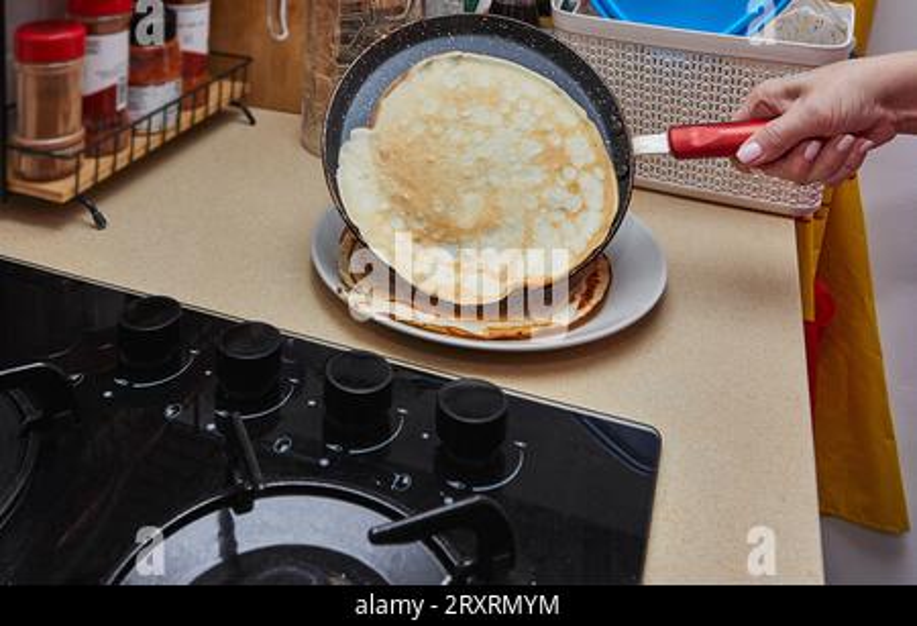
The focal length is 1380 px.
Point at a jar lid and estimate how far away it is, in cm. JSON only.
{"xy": [49, 41], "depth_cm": 99.6}
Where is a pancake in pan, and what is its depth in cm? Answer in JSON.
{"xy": [479, 180], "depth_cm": 101.4}
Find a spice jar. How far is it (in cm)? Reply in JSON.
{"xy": [49, 98], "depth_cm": 102.2}
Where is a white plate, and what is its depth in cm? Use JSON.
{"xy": [602, 325], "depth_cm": 96.5}
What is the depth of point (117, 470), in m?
0.818
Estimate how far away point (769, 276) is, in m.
1.066
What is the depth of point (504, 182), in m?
1.015
